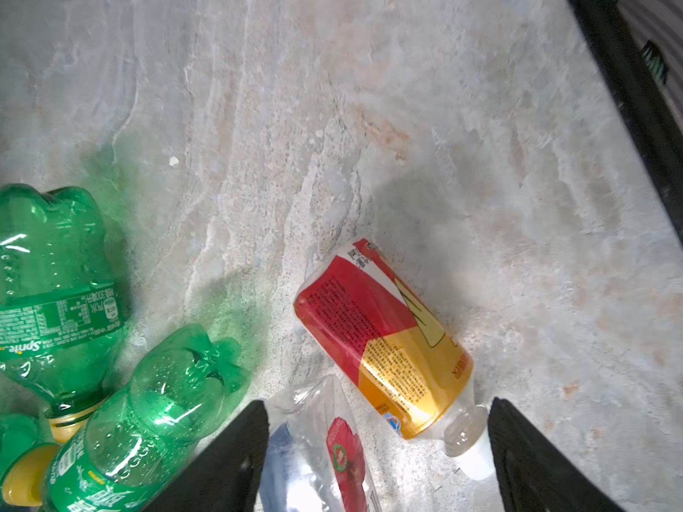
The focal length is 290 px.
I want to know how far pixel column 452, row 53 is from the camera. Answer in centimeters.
19.9 cm
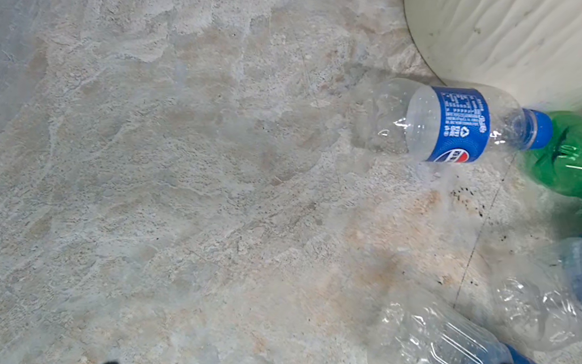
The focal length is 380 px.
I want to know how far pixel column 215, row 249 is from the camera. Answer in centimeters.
29.3 cm
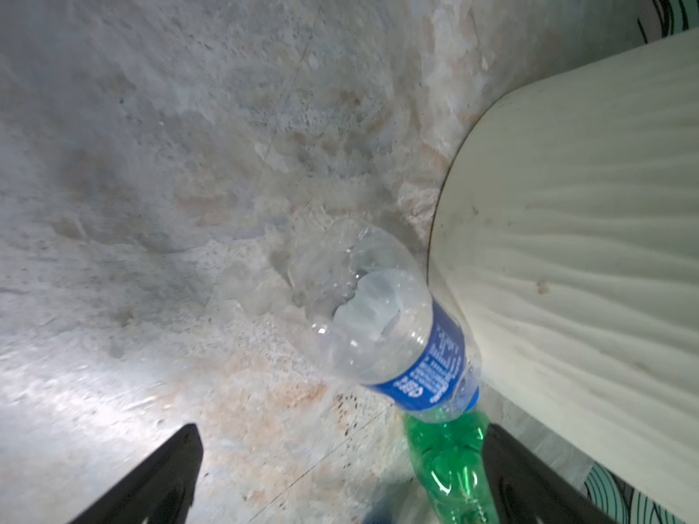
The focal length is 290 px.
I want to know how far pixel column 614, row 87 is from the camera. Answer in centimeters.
13.8 cm
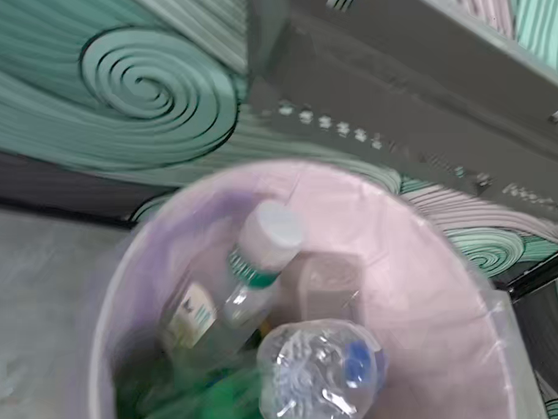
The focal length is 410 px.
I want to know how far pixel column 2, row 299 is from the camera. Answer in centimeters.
47.8 cm
